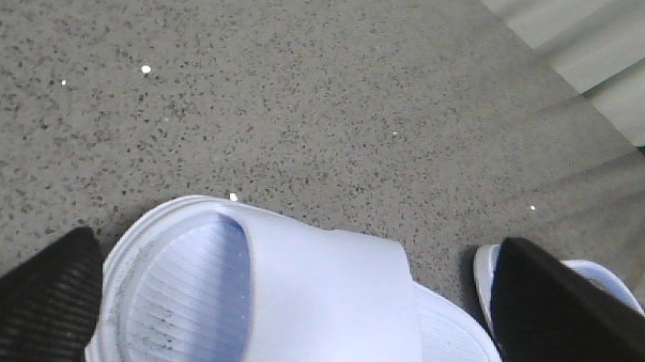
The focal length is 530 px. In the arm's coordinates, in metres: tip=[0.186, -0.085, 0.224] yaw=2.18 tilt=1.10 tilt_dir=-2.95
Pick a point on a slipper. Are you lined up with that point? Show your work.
Slipper: pixel (234, 299)
Spot straight below the gripper: (122, 335)
Offset right in the image ≈ 0.048 m
Offset up in the image ≈ 0.022 m
Image right, in the arm's axes = (cos(yaw), sin(yaw)) = (cos(2.18), sin(2.18)) = (-0.572, 0.820)
Image up, in the arm's axes = (-sin(yaw), cos(yaw)) = (-0.820, -0.572)
Move = offset right × image right + offset up × image up = 0.048 × (-0.572, 0.820) + 0.022 × (-0.820, -0.572) = (-0.045, 0.027) m
New position = tip + move = (0.186, -0.085) + (-0.045, 0.027) = (0.141, -0.058) m
Length of the move = √((-0.045)² + 0.027²) = 0.052 m
Lined up (within 0.02 m)? 0.052 ≥ 0.02, so no
